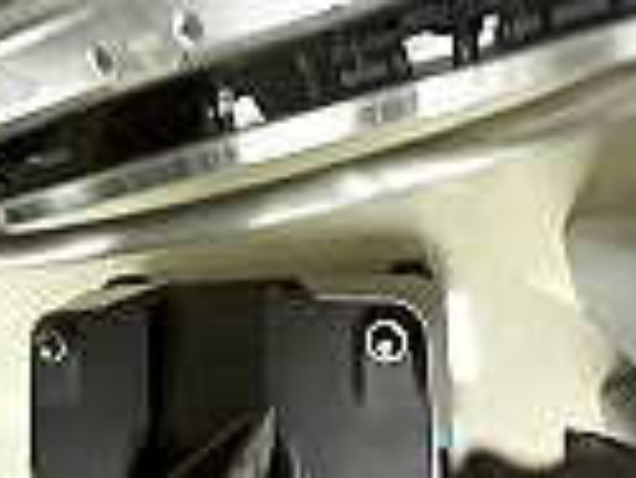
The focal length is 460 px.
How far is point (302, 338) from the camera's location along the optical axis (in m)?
0.618

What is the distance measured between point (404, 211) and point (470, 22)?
66.6cm

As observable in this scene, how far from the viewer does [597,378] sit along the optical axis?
29.07 inches

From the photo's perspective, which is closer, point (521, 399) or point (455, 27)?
point (455, 27)

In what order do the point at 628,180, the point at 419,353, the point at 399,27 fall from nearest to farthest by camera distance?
the point at 399,27 → the point at 419,353 → the point at 628,180

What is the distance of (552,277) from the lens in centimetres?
75.1

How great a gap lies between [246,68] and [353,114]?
0.153 ft

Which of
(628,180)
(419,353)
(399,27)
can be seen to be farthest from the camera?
(628,180)

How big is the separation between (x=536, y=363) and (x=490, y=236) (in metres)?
0.233

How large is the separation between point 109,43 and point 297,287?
0.485m

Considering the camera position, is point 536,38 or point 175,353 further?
point 175,353

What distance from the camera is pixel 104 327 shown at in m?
0.726

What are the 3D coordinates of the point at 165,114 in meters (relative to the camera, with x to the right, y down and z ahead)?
(-0.067, -0.055, 0.208)

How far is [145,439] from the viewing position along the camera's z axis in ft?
2.250

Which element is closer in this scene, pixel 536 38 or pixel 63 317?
pixel 536 38

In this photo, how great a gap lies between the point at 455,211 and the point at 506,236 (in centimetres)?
9.7

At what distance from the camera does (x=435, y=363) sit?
57.9 cm

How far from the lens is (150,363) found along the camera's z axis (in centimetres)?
69.5

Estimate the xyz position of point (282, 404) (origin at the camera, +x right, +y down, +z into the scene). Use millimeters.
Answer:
(-47, 222, 622)

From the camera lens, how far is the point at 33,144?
23.2cm

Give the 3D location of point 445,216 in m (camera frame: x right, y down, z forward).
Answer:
(0.227, -0.041, 0.807)

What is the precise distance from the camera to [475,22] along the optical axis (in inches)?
6.89
